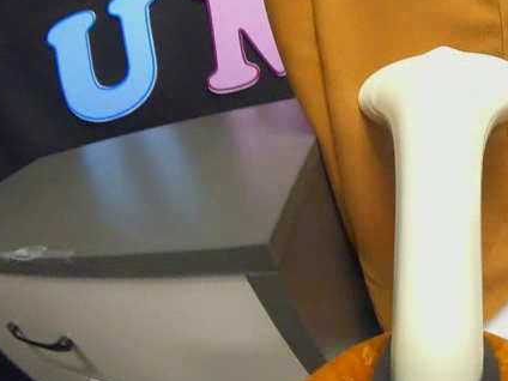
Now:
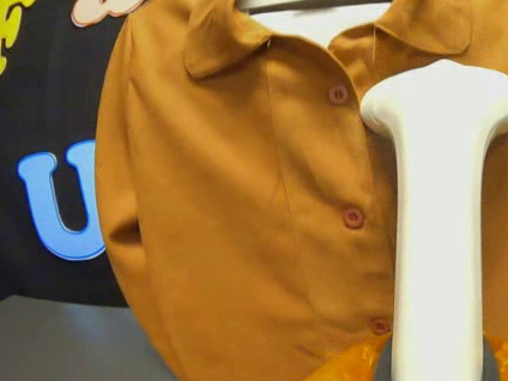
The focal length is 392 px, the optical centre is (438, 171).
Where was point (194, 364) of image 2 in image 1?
[353, 88]
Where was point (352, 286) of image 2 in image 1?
out of view
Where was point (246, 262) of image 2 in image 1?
out of view
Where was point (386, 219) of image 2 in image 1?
out of view
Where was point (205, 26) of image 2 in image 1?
out of view
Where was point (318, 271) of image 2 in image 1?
out of view
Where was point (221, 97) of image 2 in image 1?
out of view
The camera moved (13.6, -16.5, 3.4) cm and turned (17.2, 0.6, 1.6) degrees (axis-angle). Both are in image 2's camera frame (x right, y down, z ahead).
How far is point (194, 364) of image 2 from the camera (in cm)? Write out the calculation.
Match in image 1: (353, 88)
Lens distortion: too large to triangulate
Estimated depth: about 23.7 cm
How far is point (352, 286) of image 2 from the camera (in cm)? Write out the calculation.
Match in image 1: out of view, so can't triangulate
Estimated depth: about 26.8 cm
